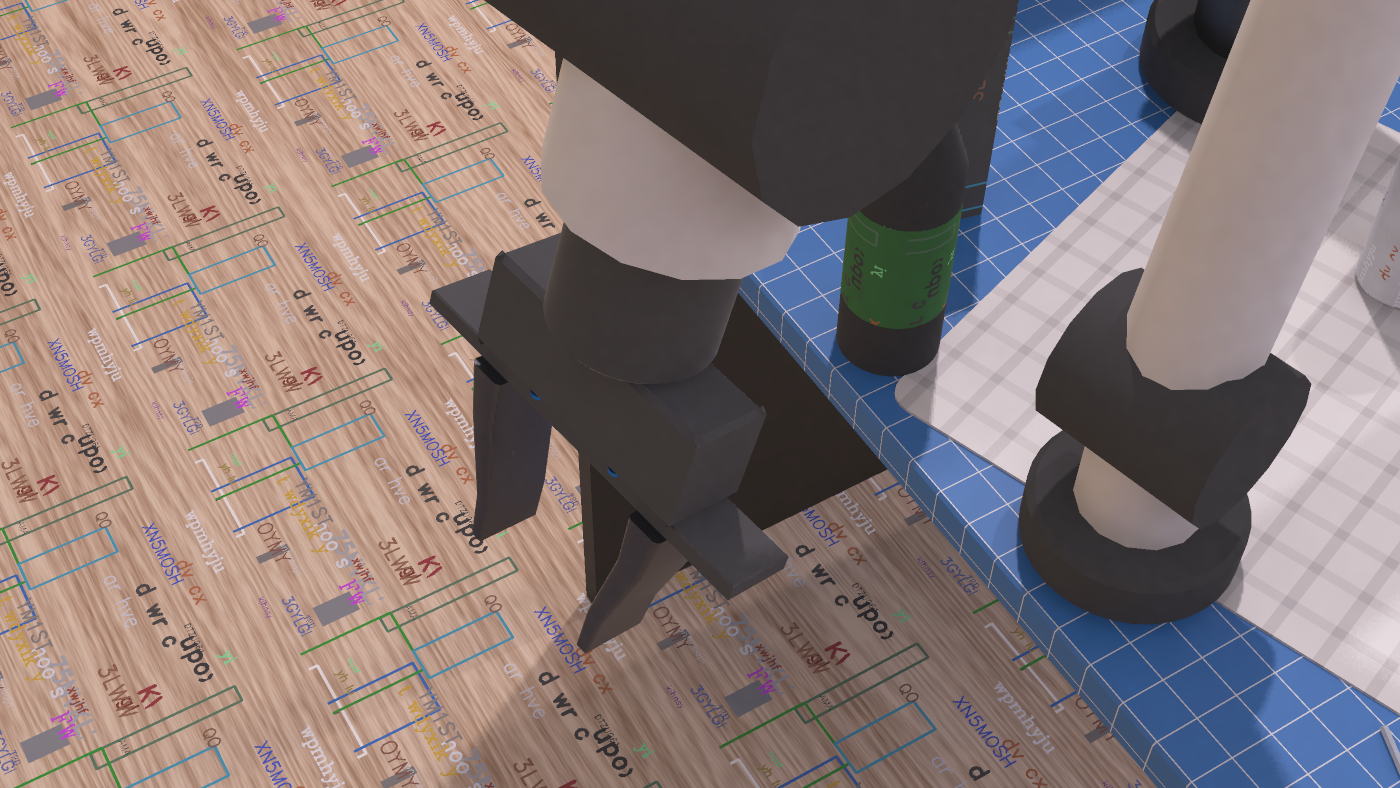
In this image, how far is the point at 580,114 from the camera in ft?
1.441

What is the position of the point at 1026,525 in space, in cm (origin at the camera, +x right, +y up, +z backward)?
(16.9, -6.8, -97.8)

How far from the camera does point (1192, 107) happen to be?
120.5 centimetres

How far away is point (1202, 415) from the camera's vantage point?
0.859 metres

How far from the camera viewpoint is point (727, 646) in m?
1.674

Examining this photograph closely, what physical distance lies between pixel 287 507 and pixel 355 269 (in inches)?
12.31

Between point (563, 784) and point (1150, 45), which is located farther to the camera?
point (563, 784)

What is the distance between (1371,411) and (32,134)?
5.116 ft

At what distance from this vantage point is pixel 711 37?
0.384 meters

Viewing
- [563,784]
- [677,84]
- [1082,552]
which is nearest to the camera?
[677,84]

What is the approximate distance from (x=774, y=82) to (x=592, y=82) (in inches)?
2.59

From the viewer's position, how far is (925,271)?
1008mm

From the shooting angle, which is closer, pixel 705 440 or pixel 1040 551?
pixel 705 440

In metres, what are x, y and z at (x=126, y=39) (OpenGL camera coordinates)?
(-0.672, 0.416, -2.209)

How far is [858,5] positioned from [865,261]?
0.629 metres

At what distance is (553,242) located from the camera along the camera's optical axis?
525mm

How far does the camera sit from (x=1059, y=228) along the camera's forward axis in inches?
45.27

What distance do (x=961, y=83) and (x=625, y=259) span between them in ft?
0.291

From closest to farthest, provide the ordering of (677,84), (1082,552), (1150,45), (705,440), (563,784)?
(677,84)
(705,440)
(1082,552)
(1150,45)
(563,784)

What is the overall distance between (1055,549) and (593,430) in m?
0.494

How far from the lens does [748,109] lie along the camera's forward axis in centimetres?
38.4

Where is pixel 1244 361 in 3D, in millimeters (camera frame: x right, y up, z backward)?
(247, 15, -855)

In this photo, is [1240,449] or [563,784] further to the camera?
[563,784]
